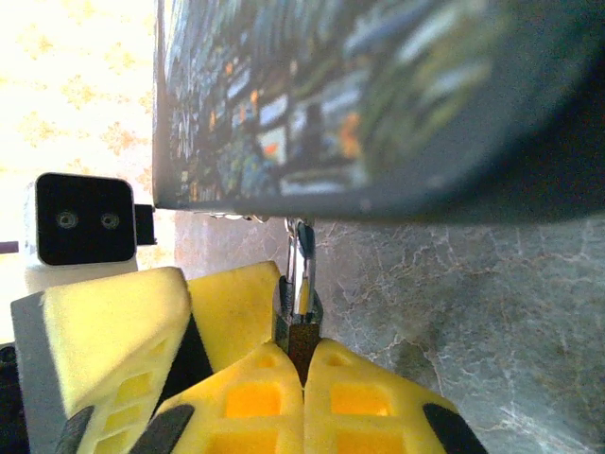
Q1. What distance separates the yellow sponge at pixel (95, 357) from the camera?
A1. About 0.092 meters

